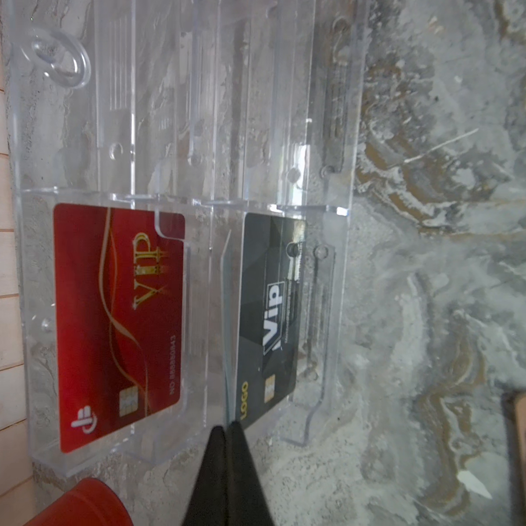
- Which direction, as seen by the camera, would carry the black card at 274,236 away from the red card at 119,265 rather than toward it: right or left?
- right
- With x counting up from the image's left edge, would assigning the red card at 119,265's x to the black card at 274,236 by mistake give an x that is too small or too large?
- too small
